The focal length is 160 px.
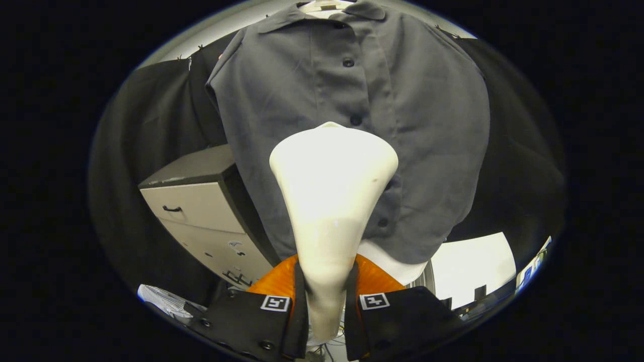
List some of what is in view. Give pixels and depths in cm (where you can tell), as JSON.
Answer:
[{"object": "pale hanger", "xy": [325, 6]}, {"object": "grey shirt", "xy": [402, 130], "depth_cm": 18.5}, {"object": "garment steamer", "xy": [329, 201], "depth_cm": 11.0}, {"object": "cabinet", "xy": [201, 211], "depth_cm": 28.8}, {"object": "white form", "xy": [397, 264], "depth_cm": 28.6}]

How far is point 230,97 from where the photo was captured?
0.181 meters

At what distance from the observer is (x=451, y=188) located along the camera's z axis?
0.662 ft

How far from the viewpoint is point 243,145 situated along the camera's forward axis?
0.217 m

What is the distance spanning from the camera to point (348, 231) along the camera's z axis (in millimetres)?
110

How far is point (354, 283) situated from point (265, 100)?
256mm

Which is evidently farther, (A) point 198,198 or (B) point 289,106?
(A) point 198,198

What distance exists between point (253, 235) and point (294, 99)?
31.3cm

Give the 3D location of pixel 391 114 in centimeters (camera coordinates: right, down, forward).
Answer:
(8.2, -10.6, 17.8)

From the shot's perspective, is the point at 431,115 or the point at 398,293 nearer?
the point at 398,293

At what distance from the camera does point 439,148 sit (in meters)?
0.182

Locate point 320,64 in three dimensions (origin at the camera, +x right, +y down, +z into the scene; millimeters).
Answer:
(-7, -186, 158)

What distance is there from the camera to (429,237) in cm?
24.3

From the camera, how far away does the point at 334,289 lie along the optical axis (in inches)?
3.79

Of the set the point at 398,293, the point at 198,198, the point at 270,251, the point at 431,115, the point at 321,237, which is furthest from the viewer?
the point at 270,251

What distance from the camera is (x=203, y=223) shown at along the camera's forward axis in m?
0.318

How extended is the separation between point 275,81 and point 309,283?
0.266m

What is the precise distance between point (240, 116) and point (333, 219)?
0.713 ft
